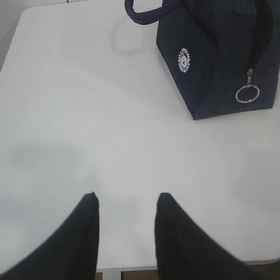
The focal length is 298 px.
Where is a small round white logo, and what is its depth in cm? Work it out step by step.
Position in the image: (184, 61)
Endpoints: (183, 48), (183, 72)
Apparent size = 72 - 48 = 24 px
Physical size ≈ 3.4 cm
Depth = focal length * physical size / apparent size = 298 * 3.4 / 24 = 42.2 cm
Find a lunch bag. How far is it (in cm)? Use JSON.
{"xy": [218, 72], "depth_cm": 36.6}
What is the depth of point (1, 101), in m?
0.53
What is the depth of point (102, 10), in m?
0.68
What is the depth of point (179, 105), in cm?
47.0
